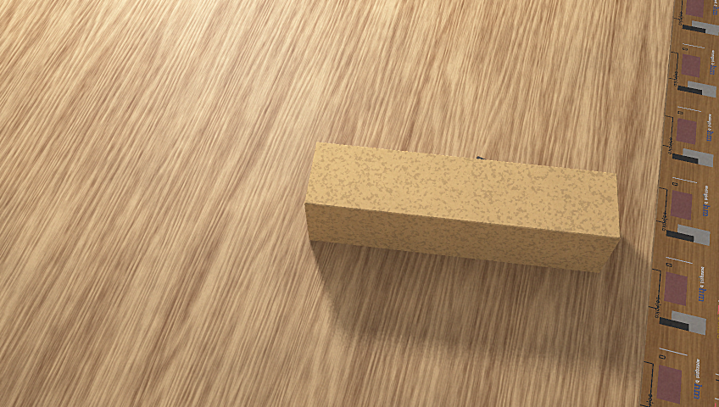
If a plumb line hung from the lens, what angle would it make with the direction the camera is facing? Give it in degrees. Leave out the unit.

31

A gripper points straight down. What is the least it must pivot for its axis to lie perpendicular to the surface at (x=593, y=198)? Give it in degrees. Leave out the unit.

0

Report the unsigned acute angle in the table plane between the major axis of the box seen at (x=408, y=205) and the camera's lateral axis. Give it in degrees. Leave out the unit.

7

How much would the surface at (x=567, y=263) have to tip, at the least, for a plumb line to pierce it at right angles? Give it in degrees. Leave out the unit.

90

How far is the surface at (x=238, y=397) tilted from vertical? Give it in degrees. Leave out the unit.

90

